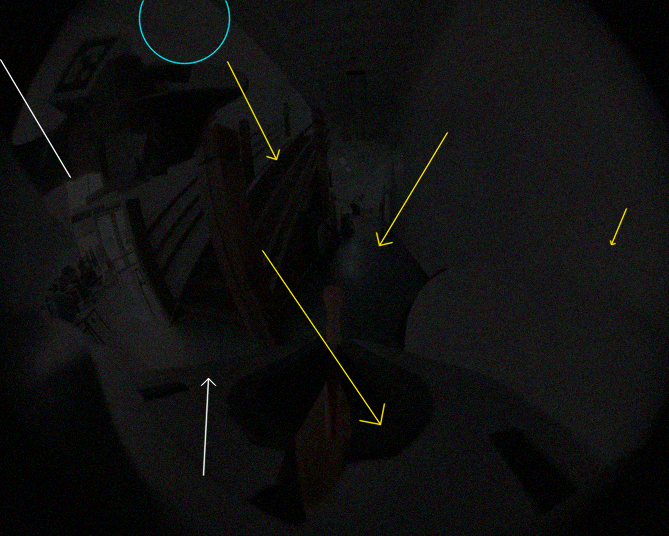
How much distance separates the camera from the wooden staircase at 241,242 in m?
About 0.70 m from the camera.
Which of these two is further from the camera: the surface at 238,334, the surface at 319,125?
the surface at 319,125
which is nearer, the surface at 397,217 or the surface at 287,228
The surface at 287,228 is nearer the lens.
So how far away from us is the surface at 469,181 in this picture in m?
The camera is 0.70 m from the surface at 469,181.
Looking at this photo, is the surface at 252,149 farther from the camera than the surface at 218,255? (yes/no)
Yes
